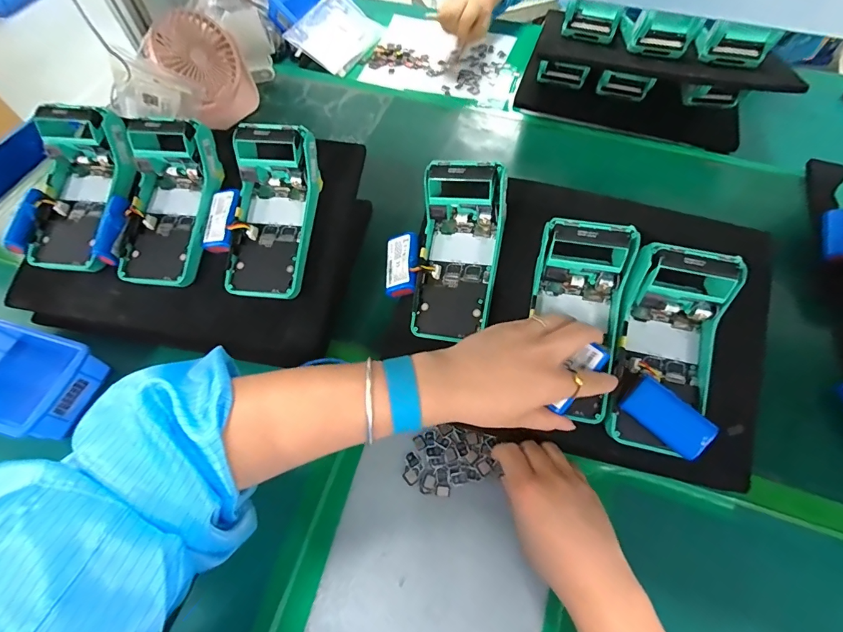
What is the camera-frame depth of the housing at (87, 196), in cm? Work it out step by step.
Opposite edges: (86, 106), (78, 271)
Physical size across the view ≈ 17.8 cm
Apparent size = sqrt((86 - 78)^2 + (271 - 106)^2) = 165 px
Focal length ≈ 400 px
Depth = focal length * physical size / apparent size = 400 * 17.8 / 165 = 43.2 cm
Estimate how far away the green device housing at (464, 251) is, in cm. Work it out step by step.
Opposite edges: (468, 162), (449, 342)
Physical size across the view ≈ 18.1 cm
Apparent size = sqrt((468 - 449)^2 + (342 - 162)^2) = 181 px
Depth = focal length * physical size / apparent size = 400 * 18.1 / 181 = 40.0 cm
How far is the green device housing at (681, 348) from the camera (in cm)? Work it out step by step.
Opposite edges: (698, 249), (637, 447)
Physical size across the view ≈ 17.2 cm
Apparent size = sqrt((698 - 637)^2 + (447 - 249)^2) = 207 px
Depth = focal length * physical size / apparent size = 400 * 17.2 / 207 = 33.2 cm
